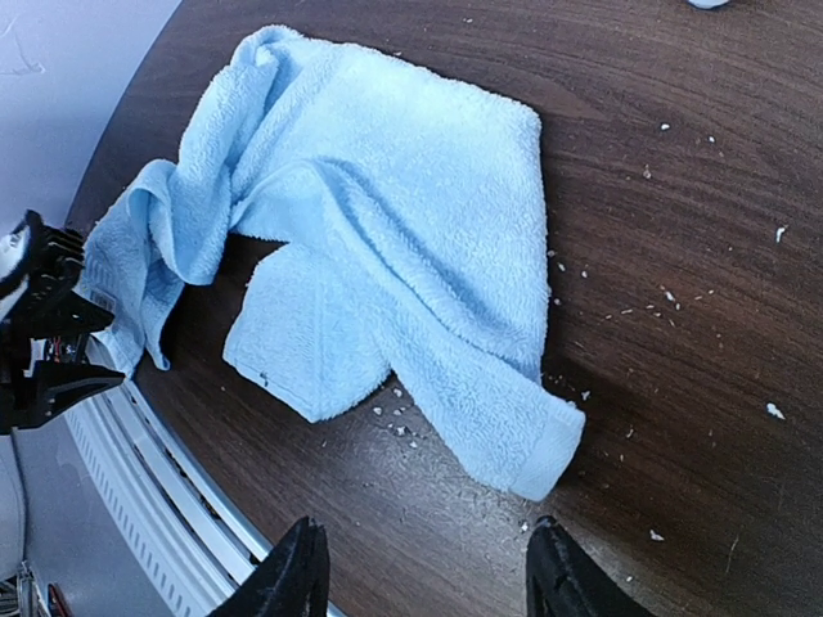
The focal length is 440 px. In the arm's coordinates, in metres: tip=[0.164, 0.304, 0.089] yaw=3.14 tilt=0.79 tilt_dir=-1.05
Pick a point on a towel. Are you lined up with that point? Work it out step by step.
Towel: at (392, 172)
Where the gripper would land if lowered vertically: (501, 495)
Gap right in the image ≈ -0.043 m
Gap up in the image ≈ 0.141 m
Image right, in the arm's axes = (cos(yaw), sin(yaw)) = (cos(3.14), sin(3.14)) = (-1.000, 0.002)
Image up, in the arm's axes = (-sin(yaw), cos(yaw)) = (-0.002, -1.000)
Move = gap right · image right + gap up · image up = -0.043 · (-1.000, 0.002) + 0.141 · (-0.002, -1.000) = (0.043, -0.141) m
Target = tip + move = (0.164, 0.304) + (0.043, -0.141) = (0.207, 0.163) m
Length of the move = √(0.043² + (-0.141)²) = 0.147 m
Lined up (within 0.02 m)? 0.147 ≥ 0.02, so no
